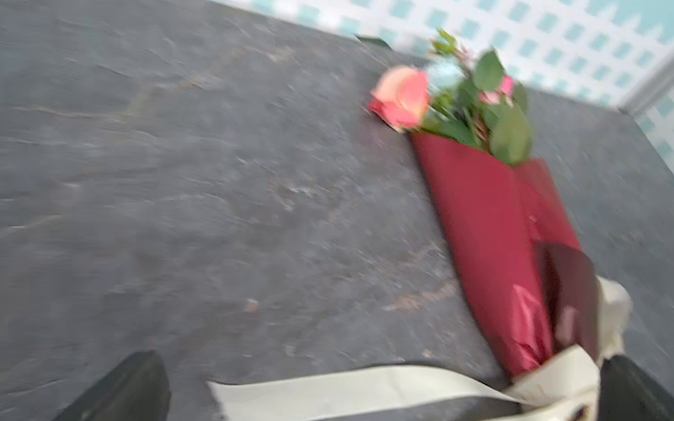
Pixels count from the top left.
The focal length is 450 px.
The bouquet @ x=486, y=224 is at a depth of 40 centimetres.
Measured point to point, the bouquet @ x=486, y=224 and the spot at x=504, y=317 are 7 centimetres apart.
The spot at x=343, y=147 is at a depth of 45 centimetres.
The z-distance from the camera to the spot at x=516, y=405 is 38 centimetres.
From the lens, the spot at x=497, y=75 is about 46 centimetres away.
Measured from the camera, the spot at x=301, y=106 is 46 centimetres away.
